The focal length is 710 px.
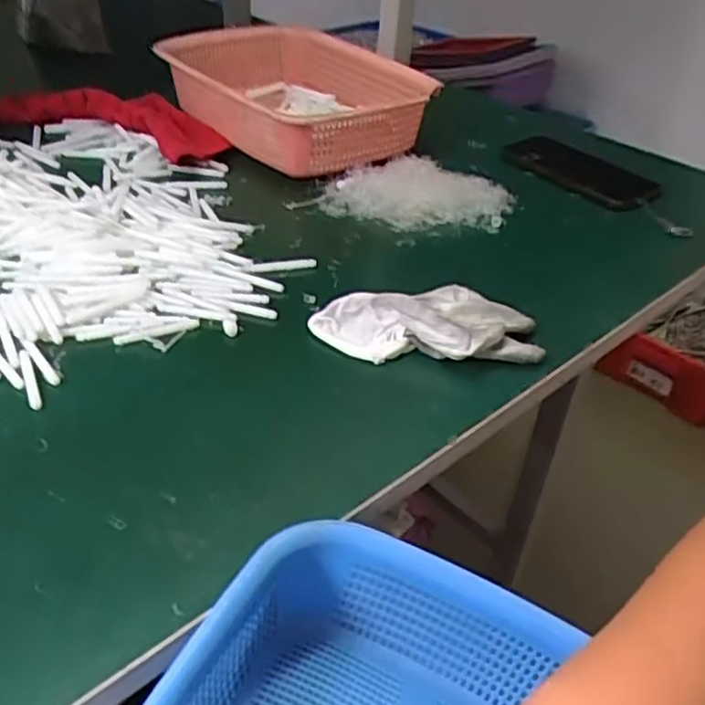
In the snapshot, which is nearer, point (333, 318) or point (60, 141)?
point (333, 318)

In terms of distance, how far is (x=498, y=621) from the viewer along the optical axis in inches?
14.15

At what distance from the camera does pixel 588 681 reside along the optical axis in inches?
11.22

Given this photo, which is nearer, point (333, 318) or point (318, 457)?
point (318, 457)

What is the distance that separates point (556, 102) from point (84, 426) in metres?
1.47

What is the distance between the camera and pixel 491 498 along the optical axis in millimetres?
1135

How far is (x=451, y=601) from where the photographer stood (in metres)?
0.36

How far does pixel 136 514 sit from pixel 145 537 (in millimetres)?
15

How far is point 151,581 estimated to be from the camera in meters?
0.34

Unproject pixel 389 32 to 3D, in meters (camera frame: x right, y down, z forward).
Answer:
(0.039, -0.334, 0.743)

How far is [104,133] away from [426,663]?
0.63 m

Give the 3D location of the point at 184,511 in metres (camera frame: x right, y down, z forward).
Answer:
(-0.088, 0.084, 0.374)

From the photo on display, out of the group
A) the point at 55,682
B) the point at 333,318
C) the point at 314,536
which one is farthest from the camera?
the point at 333,318

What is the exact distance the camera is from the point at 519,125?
860 mm

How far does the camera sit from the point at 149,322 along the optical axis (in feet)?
1.63

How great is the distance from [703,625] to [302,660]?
0.20 meters

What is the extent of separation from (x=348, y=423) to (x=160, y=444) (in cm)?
11.3

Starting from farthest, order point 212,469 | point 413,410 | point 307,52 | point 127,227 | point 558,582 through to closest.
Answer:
point 558,582 → point 307,52 → point 127,227 → point 413,410 → point 212,469

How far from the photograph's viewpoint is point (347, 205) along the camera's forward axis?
64.7cm

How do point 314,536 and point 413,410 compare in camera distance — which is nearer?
point 314,536

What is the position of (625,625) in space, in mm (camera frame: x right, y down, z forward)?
(120, 120, 315)

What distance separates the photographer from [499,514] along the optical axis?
1153mm

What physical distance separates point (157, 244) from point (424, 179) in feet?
0.85
